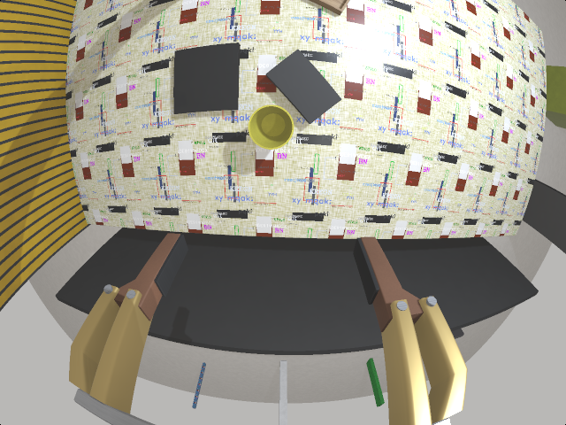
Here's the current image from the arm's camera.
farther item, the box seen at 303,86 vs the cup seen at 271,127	the cup
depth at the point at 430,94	399 mm
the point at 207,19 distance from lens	336 mm
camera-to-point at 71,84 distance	357 mm
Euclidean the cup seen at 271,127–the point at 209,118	141 mm
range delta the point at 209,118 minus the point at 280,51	61 mm
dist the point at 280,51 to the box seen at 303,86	100 mm
